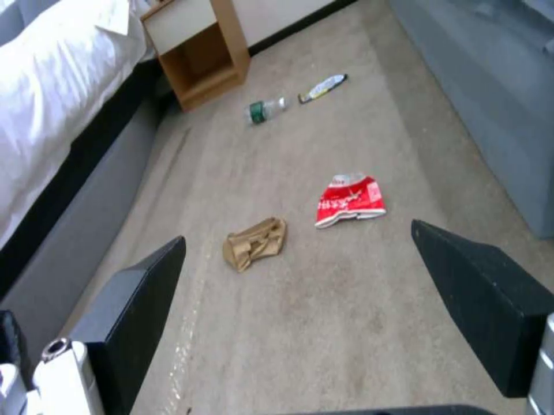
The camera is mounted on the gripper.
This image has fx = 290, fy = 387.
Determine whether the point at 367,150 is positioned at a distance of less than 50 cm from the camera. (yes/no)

No

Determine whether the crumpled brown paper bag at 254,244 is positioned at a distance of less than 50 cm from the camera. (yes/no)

No

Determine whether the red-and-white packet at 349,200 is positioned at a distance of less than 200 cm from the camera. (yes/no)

Yes

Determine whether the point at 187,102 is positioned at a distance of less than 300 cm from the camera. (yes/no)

Yes

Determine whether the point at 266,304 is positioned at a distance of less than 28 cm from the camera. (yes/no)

No

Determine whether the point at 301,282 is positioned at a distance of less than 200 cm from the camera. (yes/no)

Yes

